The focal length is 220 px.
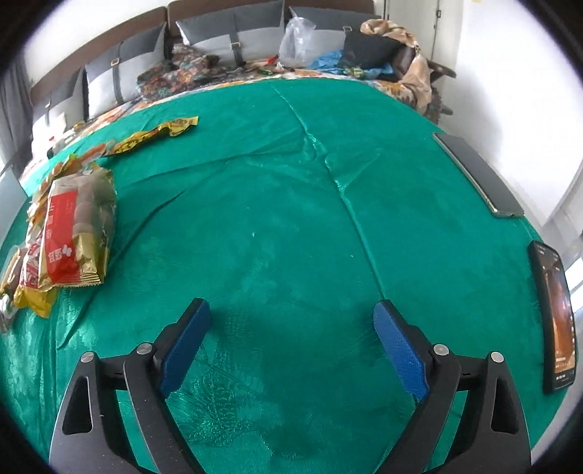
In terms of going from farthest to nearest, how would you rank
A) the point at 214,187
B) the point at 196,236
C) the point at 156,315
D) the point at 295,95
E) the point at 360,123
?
1. the point at 295,95
2. the point at 360,123
3. the point at 214,187
4. the point at 196,236
5. the point at 156,315

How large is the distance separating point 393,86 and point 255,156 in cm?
91.4

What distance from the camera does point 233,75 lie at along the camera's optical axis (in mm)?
711

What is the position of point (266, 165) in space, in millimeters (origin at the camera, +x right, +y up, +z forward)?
(-19, 68, 192)

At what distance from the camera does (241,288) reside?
123mm

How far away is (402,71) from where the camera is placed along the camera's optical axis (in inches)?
28.70

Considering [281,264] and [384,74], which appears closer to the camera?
[281,264]

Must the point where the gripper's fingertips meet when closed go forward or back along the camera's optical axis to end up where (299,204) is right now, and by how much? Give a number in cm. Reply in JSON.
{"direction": "forward", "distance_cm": 3.2}

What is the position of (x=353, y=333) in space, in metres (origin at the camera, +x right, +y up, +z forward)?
(0.034, -0.047, 0.106)

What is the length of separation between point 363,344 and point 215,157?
20.4 centimetres

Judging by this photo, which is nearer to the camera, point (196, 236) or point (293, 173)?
point (196, 236)

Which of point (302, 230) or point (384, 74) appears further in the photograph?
point (384, 74)

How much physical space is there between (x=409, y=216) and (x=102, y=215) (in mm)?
242

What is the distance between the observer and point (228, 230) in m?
0.147

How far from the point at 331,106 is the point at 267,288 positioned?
298mm

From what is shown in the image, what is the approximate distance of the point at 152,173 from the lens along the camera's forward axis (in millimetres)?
198

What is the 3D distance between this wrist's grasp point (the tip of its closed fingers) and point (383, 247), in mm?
69

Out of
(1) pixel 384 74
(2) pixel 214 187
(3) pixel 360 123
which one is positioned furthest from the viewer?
(1) pixel 384 74

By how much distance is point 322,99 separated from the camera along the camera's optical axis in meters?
0.319

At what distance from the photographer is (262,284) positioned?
0.406 feet

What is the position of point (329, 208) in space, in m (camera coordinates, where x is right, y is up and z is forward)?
(0.029, 0.024, 0.159)

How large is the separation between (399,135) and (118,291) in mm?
331

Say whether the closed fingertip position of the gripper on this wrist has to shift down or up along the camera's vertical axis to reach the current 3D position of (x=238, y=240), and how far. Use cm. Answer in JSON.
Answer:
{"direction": "up", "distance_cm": 3.7}

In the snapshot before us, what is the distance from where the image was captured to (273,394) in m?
0.088

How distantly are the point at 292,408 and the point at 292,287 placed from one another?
0.065 meters

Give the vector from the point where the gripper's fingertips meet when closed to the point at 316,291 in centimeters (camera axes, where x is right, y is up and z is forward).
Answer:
(1.4, 0.9, -0.8)

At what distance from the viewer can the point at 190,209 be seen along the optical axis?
161mm
